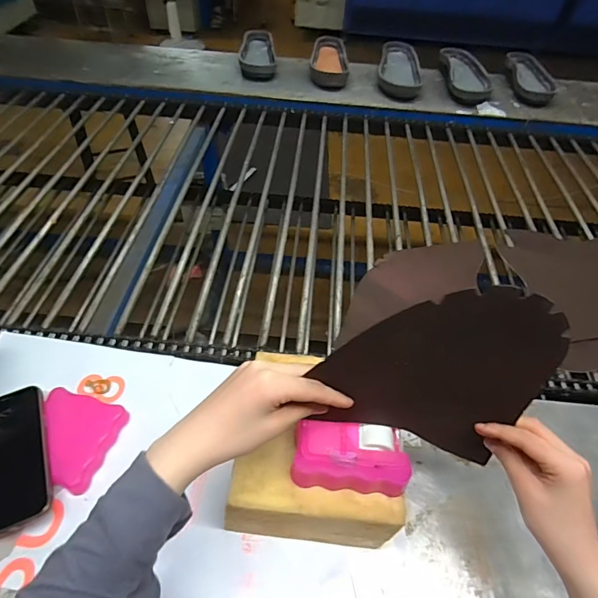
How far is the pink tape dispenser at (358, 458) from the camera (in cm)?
39.7
